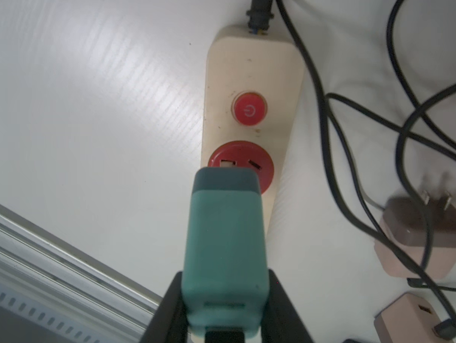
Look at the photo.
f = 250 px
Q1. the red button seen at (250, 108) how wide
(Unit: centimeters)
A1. 1.7 cm

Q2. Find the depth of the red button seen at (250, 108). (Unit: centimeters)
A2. 12.3 cm

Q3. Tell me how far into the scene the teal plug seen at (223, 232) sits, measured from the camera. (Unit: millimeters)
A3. 78 mm

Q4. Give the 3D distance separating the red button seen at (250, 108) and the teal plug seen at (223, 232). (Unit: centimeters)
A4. 6.2 cm

